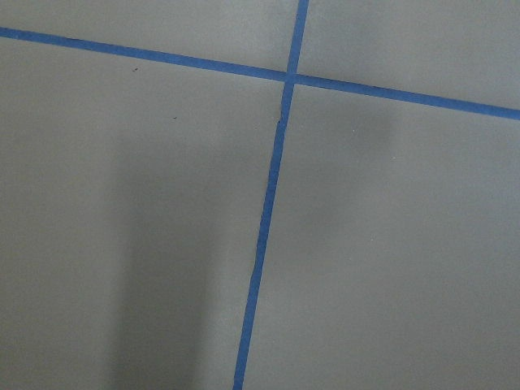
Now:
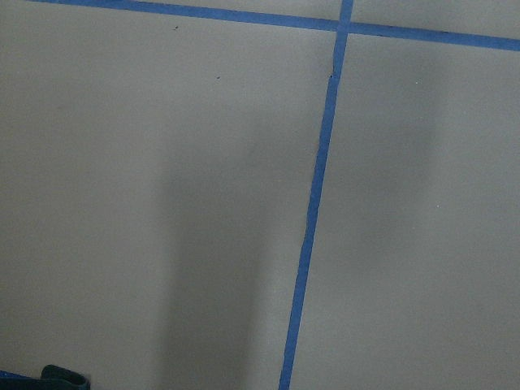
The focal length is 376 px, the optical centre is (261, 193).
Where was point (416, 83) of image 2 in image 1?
[353, 130]
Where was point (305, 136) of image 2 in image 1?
[255, 174]
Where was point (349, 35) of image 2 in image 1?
[296, 85]
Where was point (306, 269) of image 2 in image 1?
[255, 297]
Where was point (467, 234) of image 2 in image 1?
[397, 265]
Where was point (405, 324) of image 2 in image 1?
[343, 347]
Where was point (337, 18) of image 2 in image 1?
[285, 70]
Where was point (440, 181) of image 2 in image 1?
[374, 218]
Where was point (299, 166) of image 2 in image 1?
[249, 202]
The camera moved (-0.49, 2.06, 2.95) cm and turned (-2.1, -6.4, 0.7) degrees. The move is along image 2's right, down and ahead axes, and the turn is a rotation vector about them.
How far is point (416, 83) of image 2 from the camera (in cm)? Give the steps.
Match in image 1: (353, 130)
Lens distortion: small
Without the rotation = (353, 130) rotated by (2.1, 6.4, -0.7) degrees = (399, 112)
Parallax in y = 112 - 83 = 29 px
Pixels from centre = 112 - 193 = -81 px
Depth = (focal length * move down - pixels from centre * move ahead) / parallax = (376 * 2.06 - (-81) * 2.95) / 29 = (774.56 - (-238.95)) / 29 = 1013.51 / 29 = 34.9 cm
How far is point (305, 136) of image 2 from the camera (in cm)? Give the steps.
Match in image 1: (255, 174)
Lens distortion: small
Without the rotation = (255, 174) rotated by (2.1, 6.4, -0.7) degrees = (297, 160)
Parallax in y = 160 - 136 = 24 px
Pixels from centre = 160 - 193 = -33 px
Depth = (focal length * move down - pixels from centre * move ahead) / parallax = (376 * 2.06 - (-33) * 2.95) / 24 = (774.56 - (-97.35)) / 24 = 871.91 / 24 = 36.3 cm
